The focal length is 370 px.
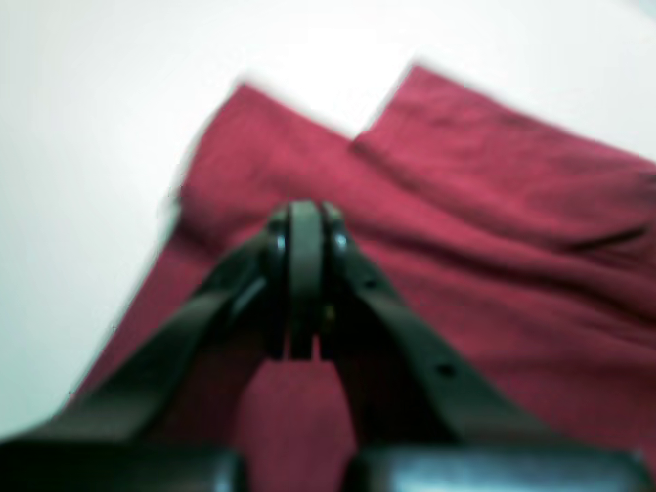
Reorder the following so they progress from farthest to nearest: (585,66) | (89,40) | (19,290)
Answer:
(585,66), (89,40), (19,290)

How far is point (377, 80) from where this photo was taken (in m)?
0.256

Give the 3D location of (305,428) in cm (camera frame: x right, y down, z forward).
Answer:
(-1.0, 8.3, 16.7)

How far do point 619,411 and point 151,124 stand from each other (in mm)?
300

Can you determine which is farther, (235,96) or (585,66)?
(585,66)

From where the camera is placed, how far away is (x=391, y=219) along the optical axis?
217mm

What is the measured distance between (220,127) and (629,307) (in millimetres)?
263

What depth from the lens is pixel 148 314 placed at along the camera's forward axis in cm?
16.8

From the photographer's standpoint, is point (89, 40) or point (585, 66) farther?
point (585, 66)

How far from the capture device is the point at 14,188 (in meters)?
0.175

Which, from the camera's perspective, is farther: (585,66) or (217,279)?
(585,66)

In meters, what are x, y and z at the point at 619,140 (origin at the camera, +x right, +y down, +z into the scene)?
(0.210, -0.076, 0.286)

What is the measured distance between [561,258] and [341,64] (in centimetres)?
18.5

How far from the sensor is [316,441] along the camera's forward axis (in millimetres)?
166

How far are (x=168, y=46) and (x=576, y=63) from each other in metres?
0.309

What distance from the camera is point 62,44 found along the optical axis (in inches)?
8.38

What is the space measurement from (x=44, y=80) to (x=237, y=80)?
11.1 cm

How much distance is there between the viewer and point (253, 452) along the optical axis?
0.523ft

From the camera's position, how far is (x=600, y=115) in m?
0.292

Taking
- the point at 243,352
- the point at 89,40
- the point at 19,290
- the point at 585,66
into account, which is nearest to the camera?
the point at 243,352

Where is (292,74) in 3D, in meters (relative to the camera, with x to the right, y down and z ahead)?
(-0.024, -0.112, 0.242)

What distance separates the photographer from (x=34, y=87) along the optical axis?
0.650 feet

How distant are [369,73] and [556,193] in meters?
0.146
